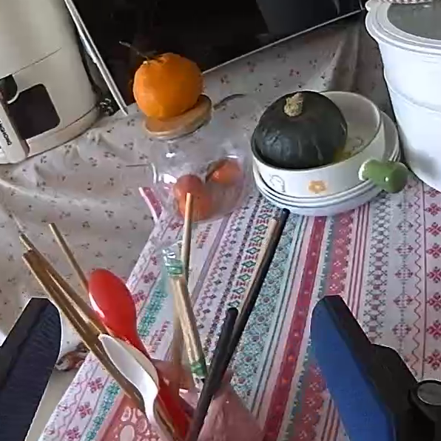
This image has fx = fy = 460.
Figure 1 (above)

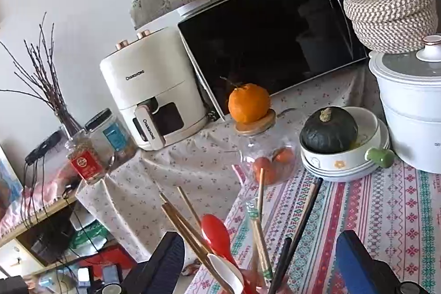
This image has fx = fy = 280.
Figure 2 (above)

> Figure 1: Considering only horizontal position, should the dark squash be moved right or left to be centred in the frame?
left
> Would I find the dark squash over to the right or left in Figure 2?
right
